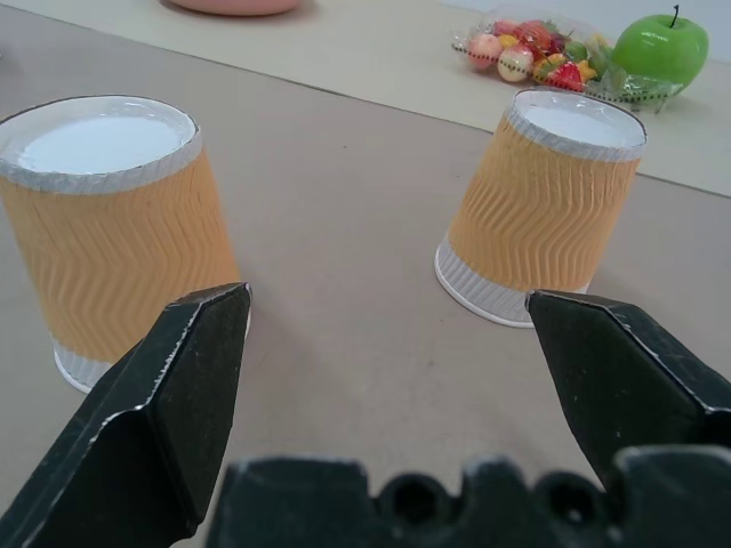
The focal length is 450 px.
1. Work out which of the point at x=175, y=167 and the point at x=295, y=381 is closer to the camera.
The point at x=175, y=167, I think.
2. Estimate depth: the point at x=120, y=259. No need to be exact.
About 135 millimeters.
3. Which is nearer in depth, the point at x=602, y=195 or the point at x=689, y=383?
The point at x=689, y=383, by the look of it.
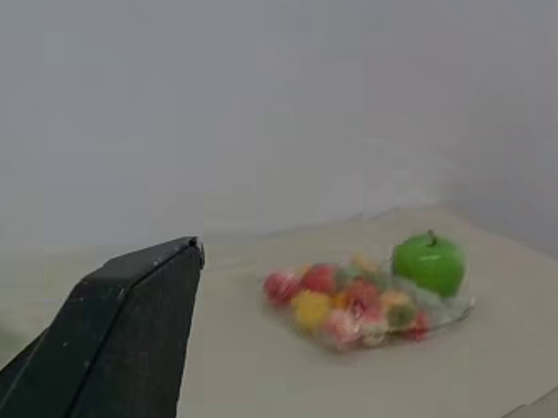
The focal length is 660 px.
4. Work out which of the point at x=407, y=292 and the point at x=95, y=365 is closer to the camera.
The point at x=95, y=365, I think.
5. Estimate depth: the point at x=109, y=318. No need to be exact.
About 74 millimeters.
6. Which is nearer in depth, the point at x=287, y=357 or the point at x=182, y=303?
The point at x=182, y=303, by the look of it.
